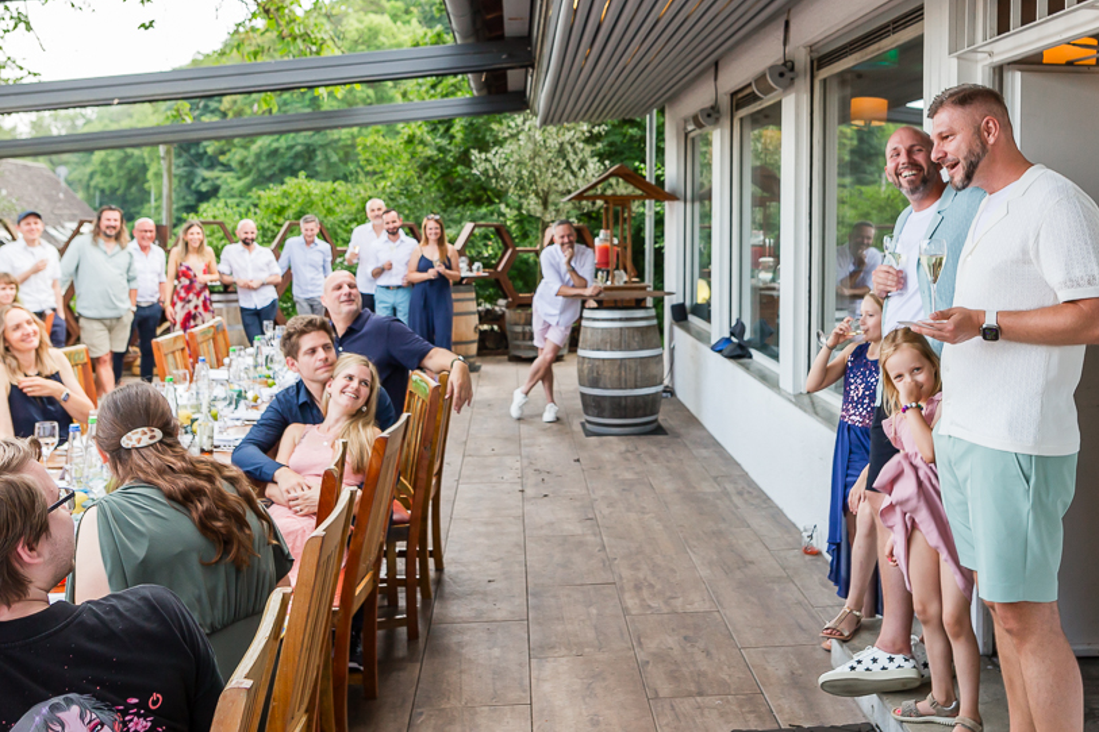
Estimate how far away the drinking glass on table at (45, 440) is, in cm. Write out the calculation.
Endpoints: (46, 420), (46, 465)
Real size ≈ 16.1 cm
Size in pixels = 465 - 420 = 45 px
Focal length ≈ 900 px
Depth = focal length * real size / size in pixels = 900 * 16.1 / 45 = 322.0 cm
